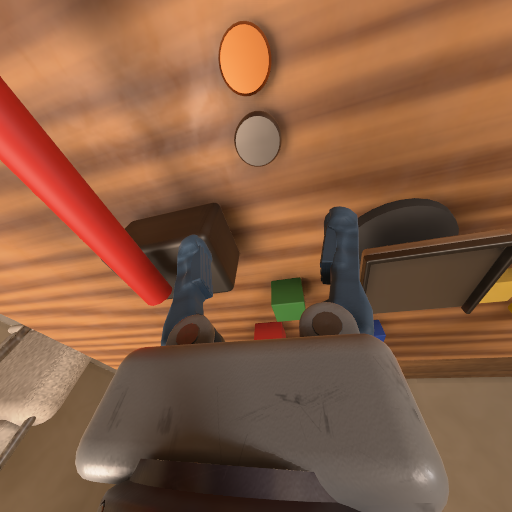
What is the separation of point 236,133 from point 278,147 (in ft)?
0.130

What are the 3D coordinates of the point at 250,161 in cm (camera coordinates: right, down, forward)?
(-0.5, -9.2, 18.8)

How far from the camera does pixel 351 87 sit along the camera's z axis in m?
0.161

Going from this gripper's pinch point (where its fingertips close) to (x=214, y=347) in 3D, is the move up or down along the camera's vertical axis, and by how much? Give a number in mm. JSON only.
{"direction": "down", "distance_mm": 37}

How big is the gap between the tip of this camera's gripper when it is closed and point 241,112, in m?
0.130

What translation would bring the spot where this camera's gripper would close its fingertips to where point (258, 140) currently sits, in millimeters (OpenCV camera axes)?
(-2, -92, 53)

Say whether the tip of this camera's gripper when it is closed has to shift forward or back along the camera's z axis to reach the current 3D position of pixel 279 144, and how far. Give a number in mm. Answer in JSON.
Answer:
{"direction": "forward", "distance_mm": 54}

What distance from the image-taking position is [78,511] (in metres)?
2.248

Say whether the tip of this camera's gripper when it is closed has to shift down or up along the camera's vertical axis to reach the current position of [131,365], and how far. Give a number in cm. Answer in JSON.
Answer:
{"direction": "down", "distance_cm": 4.3}

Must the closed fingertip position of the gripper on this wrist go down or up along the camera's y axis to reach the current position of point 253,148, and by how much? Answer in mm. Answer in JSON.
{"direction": "up", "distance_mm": 87}

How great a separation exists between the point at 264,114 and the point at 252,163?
0.132 ft

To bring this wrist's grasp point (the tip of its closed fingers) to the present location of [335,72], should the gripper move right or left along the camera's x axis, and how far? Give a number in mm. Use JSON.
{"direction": "right", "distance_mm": 59}

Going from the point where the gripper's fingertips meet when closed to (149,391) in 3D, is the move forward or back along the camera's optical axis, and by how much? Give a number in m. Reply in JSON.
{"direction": "back", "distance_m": 0.076}

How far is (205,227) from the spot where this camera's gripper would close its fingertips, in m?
0.091

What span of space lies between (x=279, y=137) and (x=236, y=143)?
39 mm

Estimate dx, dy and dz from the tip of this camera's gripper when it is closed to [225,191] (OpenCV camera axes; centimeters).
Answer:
(-4.0, -6.3, 10.5)

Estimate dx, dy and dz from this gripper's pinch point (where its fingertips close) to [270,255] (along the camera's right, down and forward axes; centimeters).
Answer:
(1.8, 1.2, 16.9)

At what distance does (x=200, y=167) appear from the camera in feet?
0.690

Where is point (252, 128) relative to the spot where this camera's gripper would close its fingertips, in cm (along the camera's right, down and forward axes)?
(-0.7, -9.9, 4.7)

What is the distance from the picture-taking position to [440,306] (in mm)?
233
